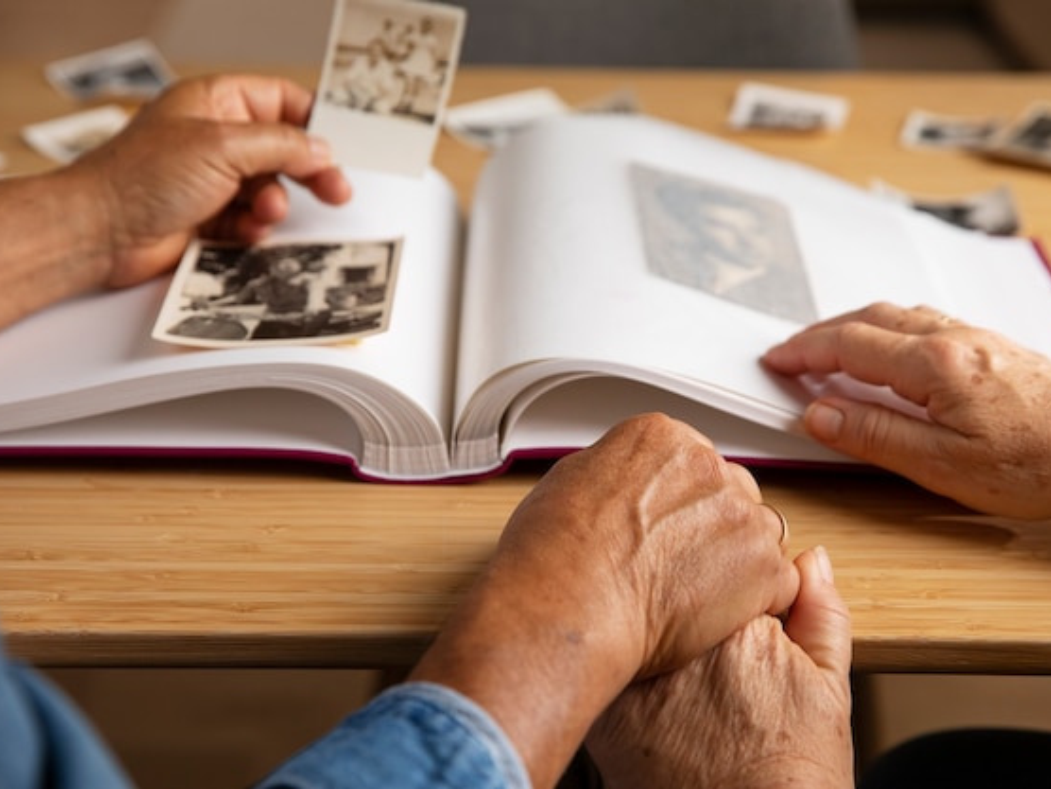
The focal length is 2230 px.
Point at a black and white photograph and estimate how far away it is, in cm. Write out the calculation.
Pixel: (280, 294)
Edge pixels: (163, 305), (396, 280)
Apparent size = √((396 - 163)² + (305 - 280)²) = 234 px
Actual size ≈ 10.0 cm
Distance = focal length · actual size / apparent size = 2230 · 10.0 / 234 = 95.3 cm
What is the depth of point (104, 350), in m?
0.929
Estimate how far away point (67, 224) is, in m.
0.987
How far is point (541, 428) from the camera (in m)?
0.916
